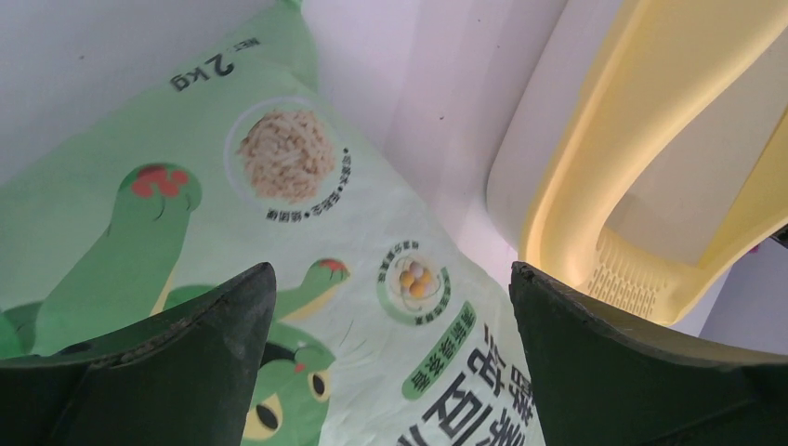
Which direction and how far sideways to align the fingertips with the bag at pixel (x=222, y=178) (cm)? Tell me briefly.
6.7cm left, roughly.
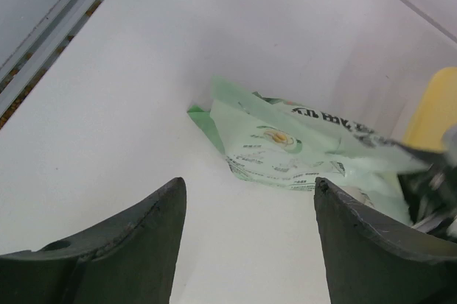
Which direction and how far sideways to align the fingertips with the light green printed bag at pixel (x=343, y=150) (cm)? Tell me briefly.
7.2cm right, roughly.
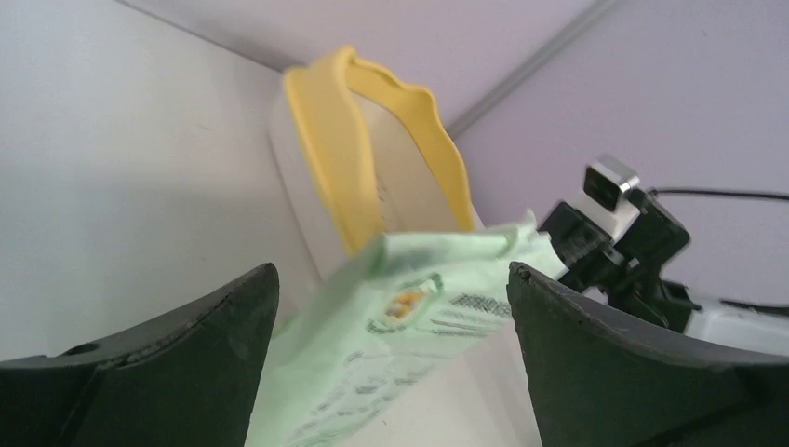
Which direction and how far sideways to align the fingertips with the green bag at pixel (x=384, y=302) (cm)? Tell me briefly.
0.5cm left, roughly.
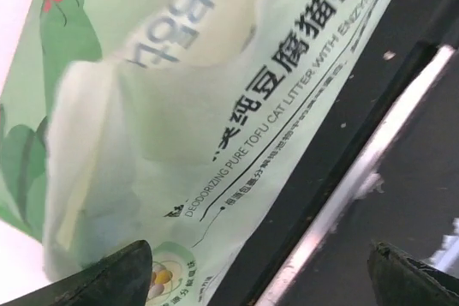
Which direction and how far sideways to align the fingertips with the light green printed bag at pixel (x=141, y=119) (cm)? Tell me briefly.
3.4cm left, roughly.
